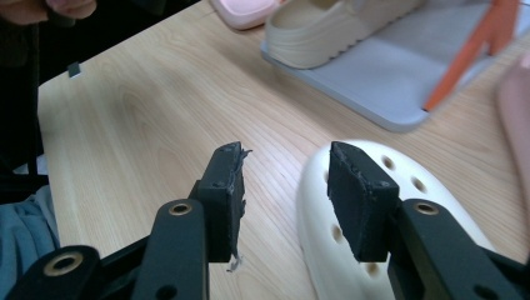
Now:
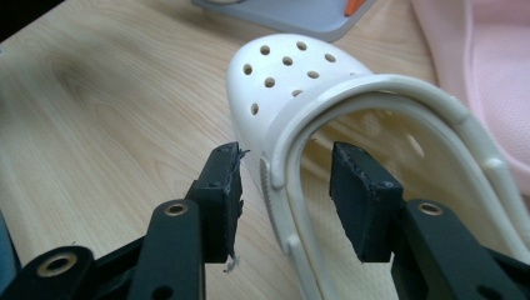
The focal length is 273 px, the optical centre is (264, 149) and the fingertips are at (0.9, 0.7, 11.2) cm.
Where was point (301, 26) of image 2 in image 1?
[375, 112]
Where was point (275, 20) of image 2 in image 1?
[348, 98]
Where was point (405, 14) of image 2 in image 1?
[490, 117]
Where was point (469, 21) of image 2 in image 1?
out of view
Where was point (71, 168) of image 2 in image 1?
[128, 212]
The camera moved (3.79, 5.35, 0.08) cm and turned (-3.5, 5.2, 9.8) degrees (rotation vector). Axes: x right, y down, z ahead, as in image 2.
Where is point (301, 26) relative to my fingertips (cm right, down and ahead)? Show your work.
Match in image 1: (375, 112)
Lens distortion: small
Without the rotation = (375, 112) rotated by (3.5, -5.2, -9.8) degrees = (339, 80)
Disparity in y = 80 − 26 = 54 px
Pixels from centre = 80 − 149 = -69 px
Depth = (focal length × move down − pixels from centre × move ahead) / disparity = (273 × 5.35 − (-69) × 0.08) / 54 = (1460.55 − (-5.52)) / 54 = 1466.07 / 54 = 27.1 cm
Right of the camera = (x − centre x) × depth / focal length = (301 − 264) × 27.1 / 273 = 3.7 cm
Down from the camera = (y − centre y) × depth / focal length = (26 − 149) × 27.1 / 273 = -12.2 cm
Offset = (right, down, depth) − fingertips = (3.7, -12.2, 27.1) − (0.9, 0.7, 11.2) = (2.8, -12.9, 15.9) cm
Between the fingers? no
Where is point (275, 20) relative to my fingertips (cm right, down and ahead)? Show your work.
Match in image 1: (348, 98)
Lens distortion: small
Without the rotation = (348, 98) rotated by (3.5, -5.2, -9.8) degrees = (312, 70)
Disparity in y = 70 − 20 = 50 px
Pixels from centre = 70 − 149 = -79 px
Depth = (focal length × move down − pixels from centre × move ahead) / disparity = (273 × 5.35 − (-79) × 0.08) / 50 = (1460.55 − (-6.32)) / 50 = 1466.87 / 50 = 29.3 cm
Right of the camera = (x − centre x) × depth / focal length = (275 − 264) × 29.3 / 273 = 1.2 cm
Down from the camera = (y − centre y) × depth / focal length = (20 − 149) × 29.3 / 273 = -13.8 cm
Offset = (right, down, depth) − fingertips = (1.2, -13.8, 29.3) − (0.9, 0.7, 11.2) = (0.3, -14.5, 18.1) cm
Between the fingers? no
